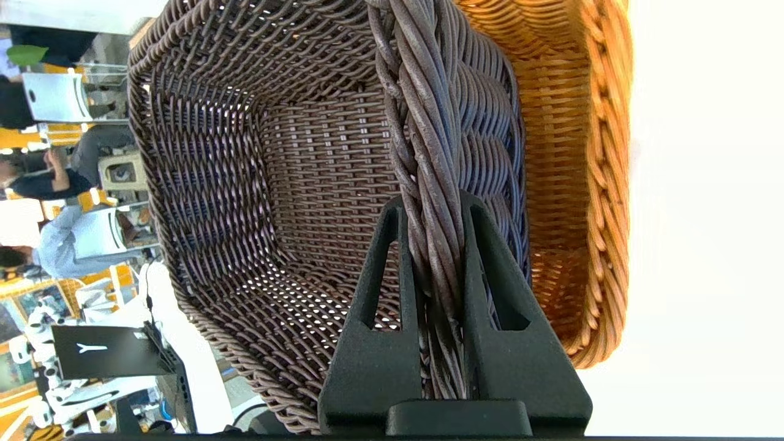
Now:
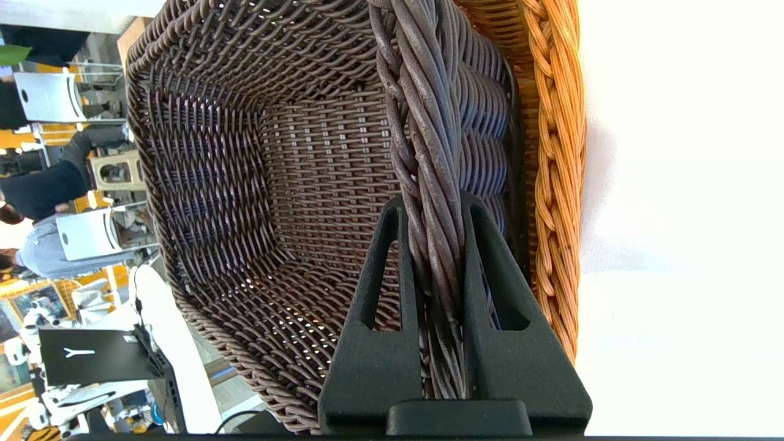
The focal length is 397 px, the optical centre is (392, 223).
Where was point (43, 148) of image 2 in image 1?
[49, 148]
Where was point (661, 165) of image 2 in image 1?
[683, 159]
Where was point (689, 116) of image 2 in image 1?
[711, 113]
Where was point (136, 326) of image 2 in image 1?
[146, 323]
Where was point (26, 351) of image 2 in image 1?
[30, 350]
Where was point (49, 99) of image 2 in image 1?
[56, 99]
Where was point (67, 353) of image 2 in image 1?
[80, 348]
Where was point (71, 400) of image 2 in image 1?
[75, 399]
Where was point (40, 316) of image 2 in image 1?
[45, 315]
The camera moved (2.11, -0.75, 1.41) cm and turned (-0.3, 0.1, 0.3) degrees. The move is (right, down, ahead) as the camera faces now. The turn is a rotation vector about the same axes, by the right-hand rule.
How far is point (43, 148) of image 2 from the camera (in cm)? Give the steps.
In image 1: (49, 148)
Lens distortion: small
With the camera's turn undone = (49, 148) rotated by (0.3, -0.1, -0.3) degrees = (47, 148)
Parallax in x = 47 − 43 = 4 px, too small to triangulate
Estimated depth ≈ 368.9 cm
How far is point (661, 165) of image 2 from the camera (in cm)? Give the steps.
In image 1: (683, 159)
Lens distortion: small
With the camera's turn undone = (683, 159) rotated by (0.3, -0.1, -0.3) degrees = (682, 155)
Parallax in x = 682 − 661 = 21 px
Pixels from centre = 682 − 392 = 290 px
Depth = (focal length × move right − pixels from centre × move ahead) ÷ parallax = (397 × 2.11 − 290 × 1.41) ÷ 21 = (837.67 − 408.9) ÷ 21 = 428.77 ÷ 21 = 20.4 cm
